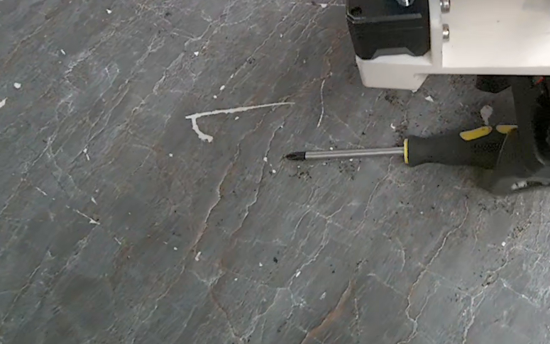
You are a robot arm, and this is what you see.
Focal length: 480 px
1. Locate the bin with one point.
no bin in this image
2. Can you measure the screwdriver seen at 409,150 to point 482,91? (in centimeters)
about 6.8 cm
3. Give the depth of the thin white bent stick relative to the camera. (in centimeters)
about 33.8 cm
